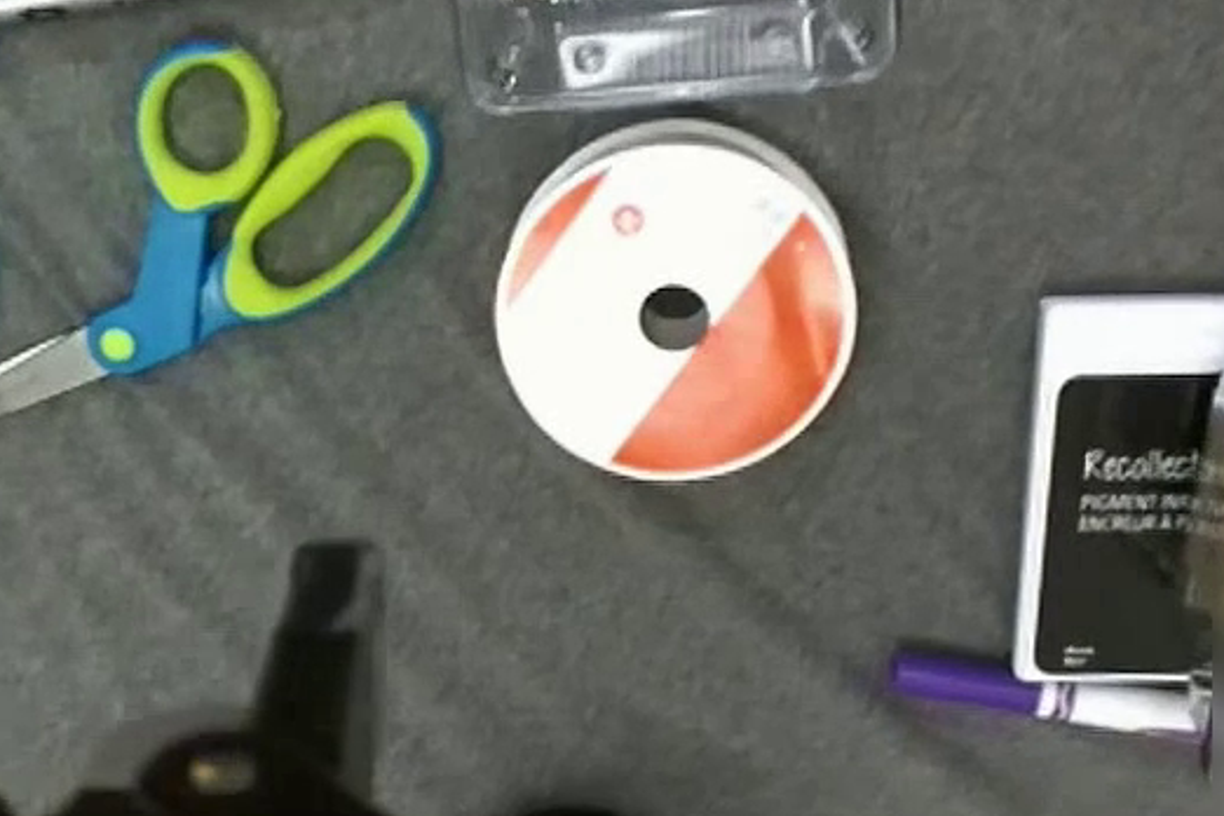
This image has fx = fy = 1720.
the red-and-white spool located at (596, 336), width ~3.9 inches
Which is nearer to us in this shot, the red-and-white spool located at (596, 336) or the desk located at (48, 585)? The red-and-white spool
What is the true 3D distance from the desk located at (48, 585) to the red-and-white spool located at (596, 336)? ~8.2 inches
